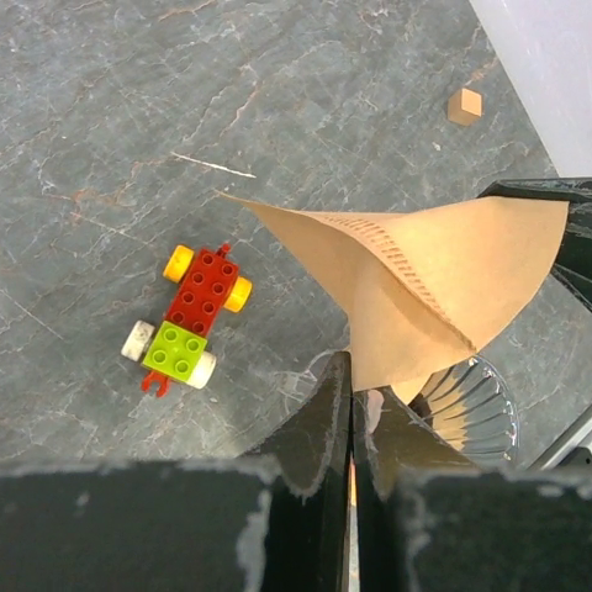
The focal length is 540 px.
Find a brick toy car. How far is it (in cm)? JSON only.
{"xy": [175, 357], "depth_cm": 35.3}
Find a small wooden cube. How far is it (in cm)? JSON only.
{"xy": [465, 101], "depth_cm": 54.5}
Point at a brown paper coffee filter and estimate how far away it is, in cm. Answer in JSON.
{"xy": [433, 274], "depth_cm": 12.7}
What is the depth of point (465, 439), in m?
0.397
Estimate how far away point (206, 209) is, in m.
0.428
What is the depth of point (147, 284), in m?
0.398
